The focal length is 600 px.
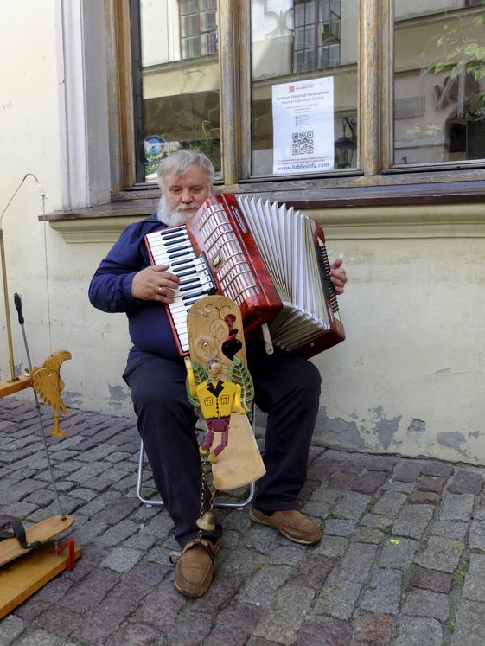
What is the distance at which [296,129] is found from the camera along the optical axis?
348 centimetres

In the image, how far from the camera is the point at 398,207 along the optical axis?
2.84m

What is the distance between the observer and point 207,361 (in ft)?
6.51

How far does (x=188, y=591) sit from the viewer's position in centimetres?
198

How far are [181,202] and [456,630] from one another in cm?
181

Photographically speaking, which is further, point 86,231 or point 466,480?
point 86,231

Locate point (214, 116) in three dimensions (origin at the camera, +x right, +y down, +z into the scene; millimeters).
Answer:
(-173, -1291, 3718)

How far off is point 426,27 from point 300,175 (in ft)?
3.26

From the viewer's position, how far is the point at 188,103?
3.83 metres

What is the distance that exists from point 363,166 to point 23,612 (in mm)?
2571

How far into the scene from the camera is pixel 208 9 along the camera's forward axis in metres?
3.68

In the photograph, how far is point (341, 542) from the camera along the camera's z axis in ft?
7.55

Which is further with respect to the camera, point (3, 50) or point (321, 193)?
point (3, 50)

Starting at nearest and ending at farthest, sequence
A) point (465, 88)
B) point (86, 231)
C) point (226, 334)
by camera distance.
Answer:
point (226, 334)
point (465, 88)
point (86, 231)

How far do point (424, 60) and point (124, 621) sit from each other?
116 inches

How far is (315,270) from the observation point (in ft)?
7.92

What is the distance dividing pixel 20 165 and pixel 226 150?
4.76ft

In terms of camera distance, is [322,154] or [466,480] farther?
[322,154]

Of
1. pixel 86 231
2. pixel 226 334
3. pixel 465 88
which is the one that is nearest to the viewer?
pixel 226 334

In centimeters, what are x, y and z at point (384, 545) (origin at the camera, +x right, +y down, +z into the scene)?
(52, 82, 227)

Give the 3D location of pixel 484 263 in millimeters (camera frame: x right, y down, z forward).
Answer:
(1110, -275, 2783)

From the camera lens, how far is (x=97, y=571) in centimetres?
216

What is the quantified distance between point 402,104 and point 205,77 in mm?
1289
